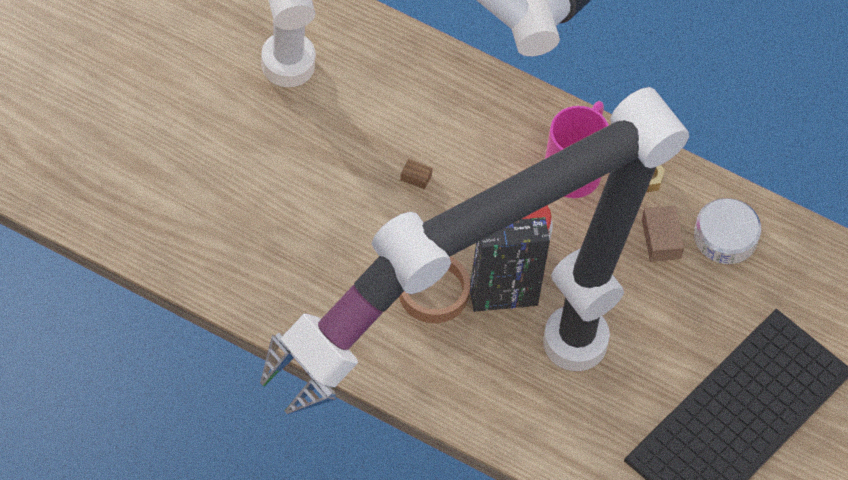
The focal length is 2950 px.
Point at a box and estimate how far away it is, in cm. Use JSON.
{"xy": [510, 266], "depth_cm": 372.3}
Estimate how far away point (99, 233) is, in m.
3.85
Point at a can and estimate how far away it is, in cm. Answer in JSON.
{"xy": [727, 231], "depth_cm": 385.8}
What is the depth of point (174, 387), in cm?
480.0
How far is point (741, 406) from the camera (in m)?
3.75
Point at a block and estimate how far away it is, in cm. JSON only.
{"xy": [416, 174], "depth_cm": 389.3}
